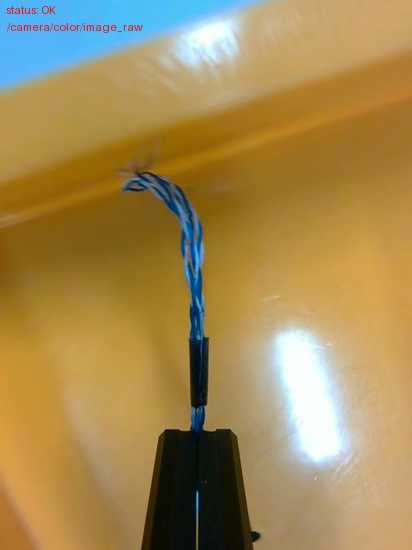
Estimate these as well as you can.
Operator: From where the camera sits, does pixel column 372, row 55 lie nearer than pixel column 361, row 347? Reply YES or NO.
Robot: YES
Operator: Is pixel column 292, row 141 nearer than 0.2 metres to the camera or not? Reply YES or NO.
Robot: YES
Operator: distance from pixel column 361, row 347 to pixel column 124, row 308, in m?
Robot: around 0.108 metres
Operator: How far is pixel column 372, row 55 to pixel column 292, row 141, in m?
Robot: around 0.041 metres
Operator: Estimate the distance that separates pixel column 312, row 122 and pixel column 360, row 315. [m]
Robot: around 0.084 metres
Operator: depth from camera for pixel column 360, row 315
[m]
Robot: around 0.149 metres
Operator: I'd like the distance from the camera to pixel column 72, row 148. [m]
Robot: around 0.131 metres
